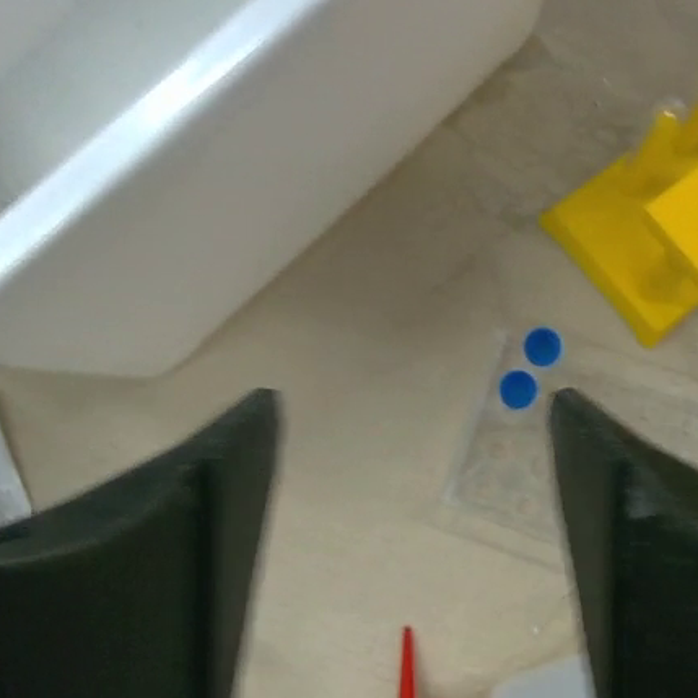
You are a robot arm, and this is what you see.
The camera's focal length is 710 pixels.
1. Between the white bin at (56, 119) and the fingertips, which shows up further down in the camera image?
the fingertips
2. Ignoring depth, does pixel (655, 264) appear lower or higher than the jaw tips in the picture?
higher
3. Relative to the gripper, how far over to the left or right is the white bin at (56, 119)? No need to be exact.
0.18 m to the left
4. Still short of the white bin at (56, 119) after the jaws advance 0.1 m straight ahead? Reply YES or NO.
YES
